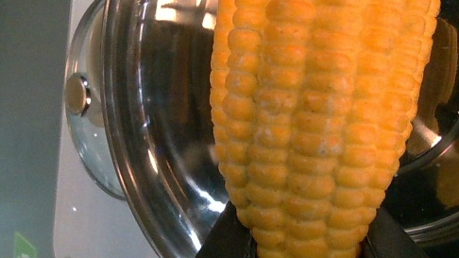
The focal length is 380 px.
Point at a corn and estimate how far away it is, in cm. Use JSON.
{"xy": [323, 52], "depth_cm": 6.3}
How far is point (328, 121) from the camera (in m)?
0.06
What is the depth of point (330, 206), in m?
0.07
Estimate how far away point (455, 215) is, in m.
0.20
